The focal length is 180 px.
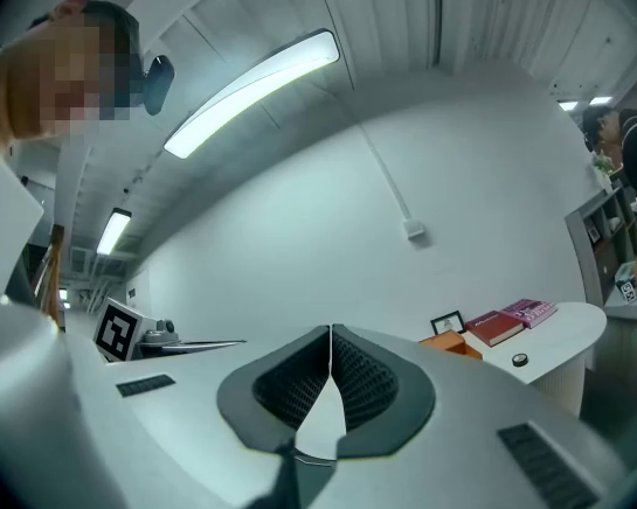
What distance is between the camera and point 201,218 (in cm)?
152.6

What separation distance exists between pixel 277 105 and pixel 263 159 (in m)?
0.451

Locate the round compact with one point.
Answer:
(519,360)

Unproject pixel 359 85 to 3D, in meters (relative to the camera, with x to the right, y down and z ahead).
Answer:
(0.313, -1.369, 1.051)

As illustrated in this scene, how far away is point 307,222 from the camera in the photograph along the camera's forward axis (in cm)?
109.0

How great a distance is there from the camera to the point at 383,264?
89.6cm

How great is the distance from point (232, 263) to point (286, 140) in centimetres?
105.9

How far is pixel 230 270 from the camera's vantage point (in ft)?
4.250

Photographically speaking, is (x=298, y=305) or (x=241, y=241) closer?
(x=298, y=305)

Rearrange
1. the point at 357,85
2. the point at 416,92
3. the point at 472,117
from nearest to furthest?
1. the point at 472,117
2. the point at 416,92
3. the point at 357,85

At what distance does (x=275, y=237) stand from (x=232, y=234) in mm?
434

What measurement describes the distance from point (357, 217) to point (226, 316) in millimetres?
1202

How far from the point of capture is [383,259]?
0.898m

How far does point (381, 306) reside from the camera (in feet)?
2.878

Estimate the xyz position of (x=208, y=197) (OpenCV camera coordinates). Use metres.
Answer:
(-1.075, -0.532, 1.527)

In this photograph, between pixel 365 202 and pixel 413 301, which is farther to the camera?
pixel 365 202

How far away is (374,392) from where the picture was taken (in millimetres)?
68

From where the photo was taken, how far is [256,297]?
1.178 metres
